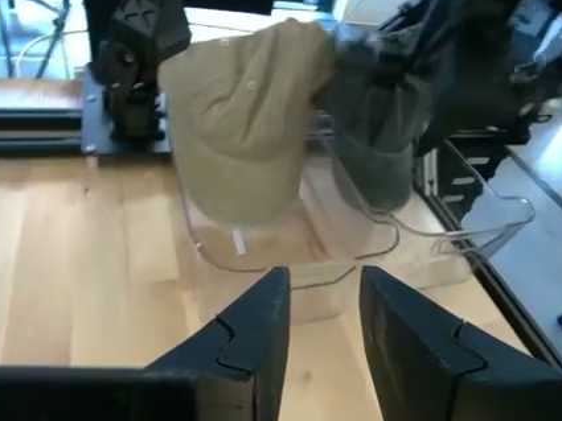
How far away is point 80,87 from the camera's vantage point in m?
0.60

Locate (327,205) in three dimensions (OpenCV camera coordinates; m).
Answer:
(0.058, -0.007, 0.535)

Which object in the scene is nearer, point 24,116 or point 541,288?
point 24,116

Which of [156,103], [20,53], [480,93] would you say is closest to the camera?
[480,93]

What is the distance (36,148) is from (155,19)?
208 mm

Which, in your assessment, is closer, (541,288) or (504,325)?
(504,325)

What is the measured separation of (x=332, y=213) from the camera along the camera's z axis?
527mm

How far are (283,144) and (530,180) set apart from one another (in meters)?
2.37

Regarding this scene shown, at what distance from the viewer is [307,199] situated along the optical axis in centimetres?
53.3

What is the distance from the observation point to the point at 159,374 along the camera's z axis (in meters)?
0.04

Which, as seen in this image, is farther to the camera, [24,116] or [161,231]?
[24,116]

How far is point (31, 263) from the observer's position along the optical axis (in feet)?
1.30

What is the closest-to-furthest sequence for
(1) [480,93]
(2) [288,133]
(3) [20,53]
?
1. (1) [480,93]
2. (2) [288,133]
3. (3) [20,53]

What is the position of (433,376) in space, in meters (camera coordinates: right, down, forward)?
(0.022, 0.025, 0.063)

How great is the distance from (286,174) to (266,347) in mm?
401

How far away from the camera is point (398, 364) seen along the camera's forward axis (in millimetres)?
76

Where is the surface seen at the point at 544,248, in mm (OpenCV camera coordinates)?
(1216, 177, 1951)

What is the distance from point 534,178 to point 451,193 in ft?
7.05

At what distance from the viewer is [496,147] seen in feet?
2.37

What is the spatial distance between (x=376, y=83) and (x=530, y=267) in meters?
1.84

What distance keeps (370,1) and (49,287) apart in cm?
316.8

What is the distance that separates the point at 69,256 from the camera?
408 millimetres

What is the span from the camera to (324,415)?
0.35 metres
